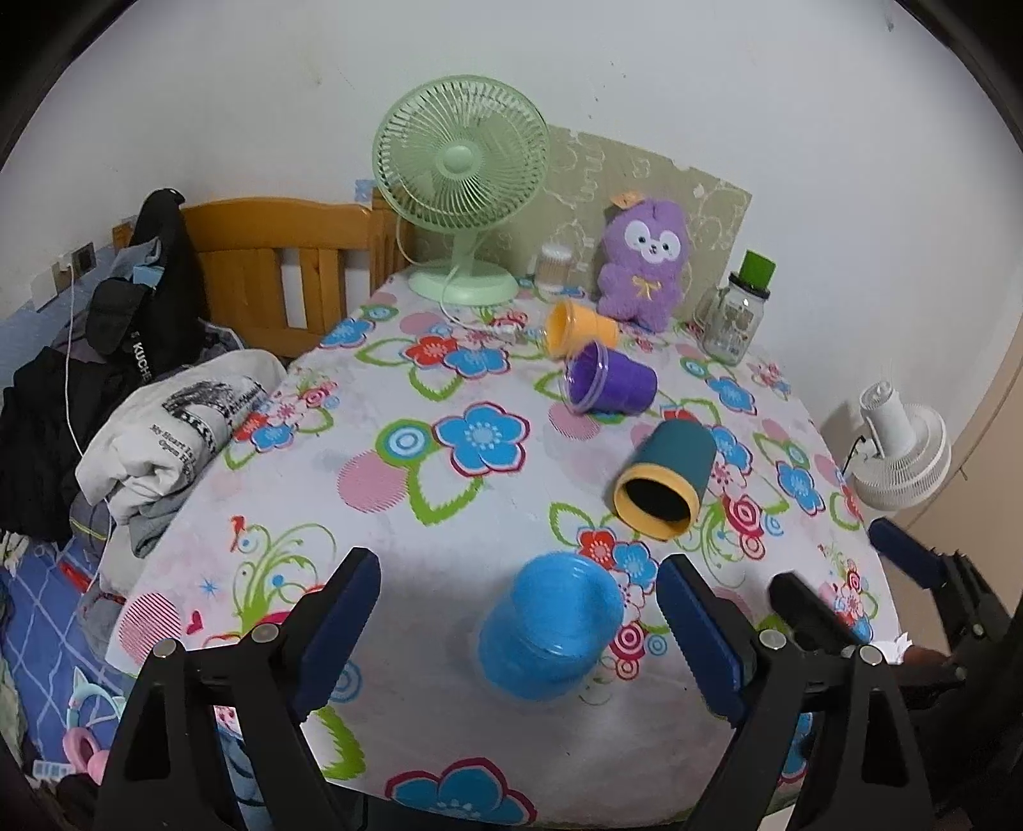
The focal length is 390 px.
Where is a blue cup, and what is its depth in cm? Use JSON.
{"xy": [550, 624], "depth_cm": 15.4}
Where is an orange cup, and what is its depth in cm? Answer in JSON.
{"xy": [579, 326], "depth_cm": 42.0}
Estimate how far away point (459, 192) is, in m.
0.394
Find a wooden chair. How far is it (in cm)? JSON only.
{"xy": [282, 256], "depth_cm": 64.7}
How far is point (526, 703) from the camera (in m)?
0.191
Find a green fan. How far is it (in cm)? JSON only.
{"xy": [461, 186], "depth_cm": 38.8}
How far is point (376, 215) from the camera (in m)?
0.561
